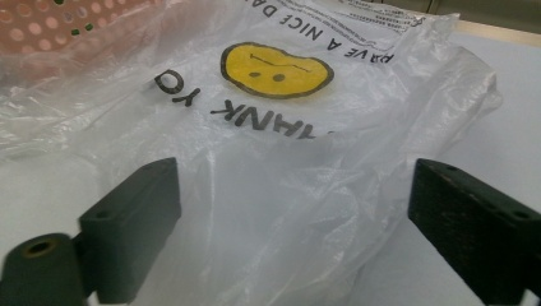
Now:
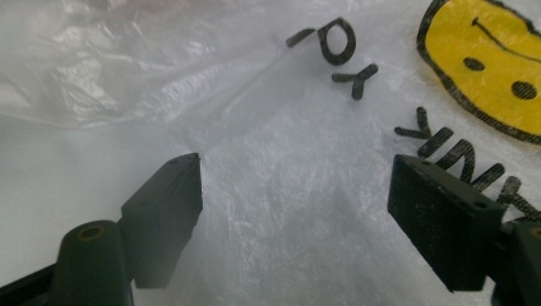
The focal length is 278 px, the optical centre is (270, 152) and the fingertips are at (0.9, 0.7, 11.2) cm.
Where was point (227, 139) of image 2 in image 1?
[107, 143]
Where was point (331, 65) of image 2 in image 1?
[170, 94]
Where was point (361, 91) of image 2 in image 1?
[190, 101]
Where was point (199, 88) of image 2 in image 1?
[82, 122]
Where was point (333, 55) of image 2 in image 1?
[169, 88]
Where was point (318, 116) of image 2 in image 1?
[165, 120]
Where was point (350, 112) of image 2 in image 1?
[184, 113]
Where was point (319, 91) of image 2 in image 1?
[165, 108]
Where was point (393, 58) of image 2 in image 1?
[208, 82]
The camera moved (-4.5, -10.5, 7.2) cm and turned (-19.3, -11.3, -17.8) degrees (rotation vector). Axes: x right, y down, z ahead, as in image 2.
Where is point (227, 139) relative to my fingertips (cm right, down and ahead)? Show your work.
Match in image 1: (107, 143)
Lens distortion: small
Corrected for the turn = (107, 143) rotated by (19.3, 11.3, 17.8) degrees = (187, 8)
Shift in y = 8 - 139 = -131 px
Pixels from centre = 8 - 152 = -144 px
Depth = (focal length * move down - pixels from centre * move ahead) / shift = (278 * (-10.5) - (-144) * 7.2) / (-131) = (-2919 - (-1036.8)) / (-131) = -1882.2 / (-131) = 14.4 cm
Right of the camera = (x - centre x) * depth / focal length = (227 - 270) * 14.4 / 278 = -2.2 cm
Down from the camera = (y - centre y) * depth / focal length = (139 - 152) * 14.4 / 278 = -0.7 cm
Offset = (right, down, depth) - fingertips = (-2.2, -0.7, 14.4) - (0.9, 0.7, 11.2) = (-3.1, -1.4, 3.2) cm
Between the fingers? no
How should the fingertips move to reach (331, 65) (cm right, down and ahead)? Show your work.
Match in image 1: (170, 94)
Lens distortion: small
Corrected for the turn = (170, 94) rotated by (19.3, 11.3, 17.8) degrees = (258, -33)
Shift in y = -33 - 65 = -98 px
Pixels from centre = -33 - 152 = -185 px
Depth = (focal length * move down - pixels from centre * move ahead) / shift = (278 * (-10.5) - (-185) * 7.2) / (-98) = (-2919 - (-1332)) / (-98) = -1587 / (-98) = 16.2 cm
Right of the camera = (x - centre x) * depth / focal length = (331 - 270) * 16.2 / 278 = 3.6 cm
Down from the camera = (y - centre y) * depth / focal length = (65 - 152) * 16.2 / 278 = -5.1 cm
Offset = (right, down, depth) - fingertips = (3.6, -5.1, 16.2) - (0.9, 0.7, 11.2) = (2.7, -5.8, 5.0) cm
Between the fingers? no
